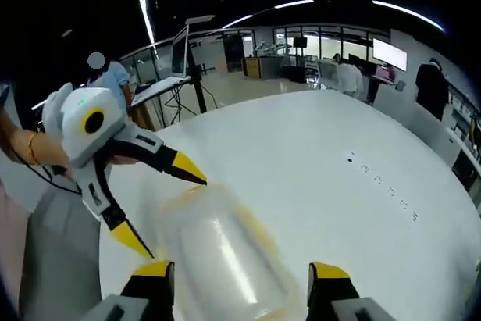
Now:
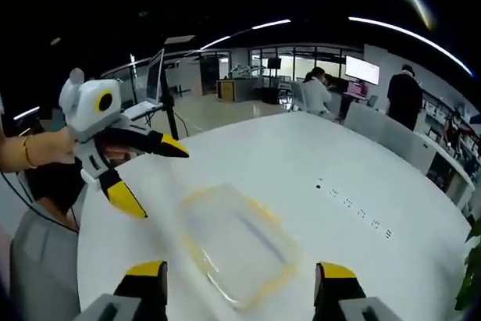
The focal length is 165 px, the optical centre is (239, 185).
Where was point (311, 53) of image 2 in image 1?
[337, 34]
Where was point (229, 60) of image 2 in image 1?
[253, 38]
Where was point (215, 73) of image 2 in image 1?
[239, 51]
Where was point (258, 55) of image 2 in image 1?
[282, 34]
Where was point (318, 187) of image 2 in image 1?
[349, 160]
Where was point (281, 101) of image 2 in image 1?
[308, 80]
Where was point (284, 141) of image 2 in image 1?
[314, 116]
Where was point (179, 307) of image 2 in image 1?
[204, 273]
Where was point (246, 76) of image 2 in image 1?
[271, 55]
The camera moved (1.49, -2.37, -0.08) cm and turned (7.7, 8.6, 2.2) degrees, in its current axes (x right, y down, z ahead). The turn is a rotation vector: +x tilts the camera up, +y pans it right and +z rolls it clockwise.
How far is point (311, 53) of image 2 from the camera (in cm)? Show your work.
Same point in image 1: (337, 34)
Lens distortion: too large to triangulate
Depth by eye ≈ 357.3 cm
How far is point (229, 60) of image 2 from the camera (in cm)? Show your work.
Same point in image 1: (253, 38)
Lens distortion: too large to triangulate
Depth by eye ≈ 478.8 cm
